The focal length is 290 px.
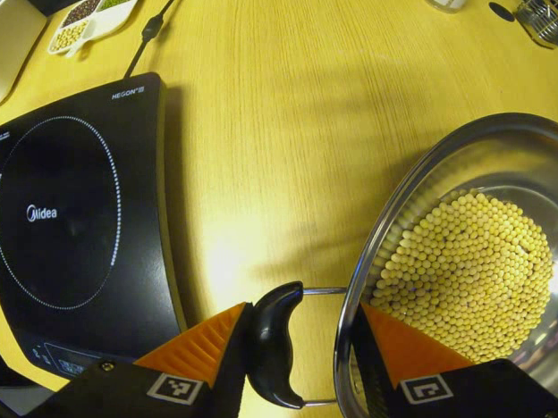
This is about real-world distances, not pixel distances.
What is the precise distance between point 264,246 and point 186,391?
0.18 metres

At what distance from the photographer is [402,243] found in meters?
0.18

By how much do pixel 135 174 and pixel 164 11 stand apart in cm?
25.3

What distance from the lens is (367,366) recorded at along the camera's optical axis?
0.09 m

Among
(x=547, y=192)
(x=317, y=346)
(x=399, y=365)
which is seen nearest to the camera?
(x=399, y=365)

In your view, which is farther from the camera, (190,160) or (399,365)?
(190,160)

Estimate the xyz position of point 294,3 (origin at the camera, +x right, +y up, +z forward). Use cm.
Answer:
(1.2, 29.0, 26.8)

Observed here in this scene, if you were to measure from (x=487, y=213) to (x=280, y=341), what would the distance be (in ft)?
0.59

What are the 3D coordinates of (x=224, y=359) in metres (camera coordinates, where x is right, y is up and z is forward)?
(-0.022, -0.065, 0.094)

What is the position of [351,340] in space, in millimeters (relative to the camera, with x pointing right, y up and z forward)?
(31, -69, 114)

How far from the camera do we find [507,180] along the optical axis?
0.17 metres

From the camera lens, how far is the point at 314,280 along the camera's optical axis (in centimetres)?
23.8

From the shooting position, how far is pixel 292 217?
0.24 m

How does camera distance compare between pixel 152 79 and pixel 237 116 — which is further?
pixel 237 116

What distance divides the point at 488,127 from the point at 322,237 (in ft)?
0.54

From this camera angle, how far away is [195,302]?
0.24 meters

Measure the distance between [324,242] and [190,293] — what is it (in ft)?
0.43

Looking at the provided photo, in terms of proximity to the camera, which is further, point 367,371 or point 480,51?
point 480,51

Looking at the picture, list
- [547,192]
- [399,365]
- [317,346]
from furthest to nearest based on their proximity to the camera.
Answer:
[317,346]
[547,192]
[399,365]

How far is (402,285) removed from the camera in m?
0.17

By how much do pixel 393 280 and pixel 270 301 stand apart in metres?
0.09

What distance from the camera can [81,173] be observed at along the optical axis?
20.1cm

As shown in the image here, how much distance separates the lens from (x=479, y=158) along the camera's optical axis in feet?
0.49
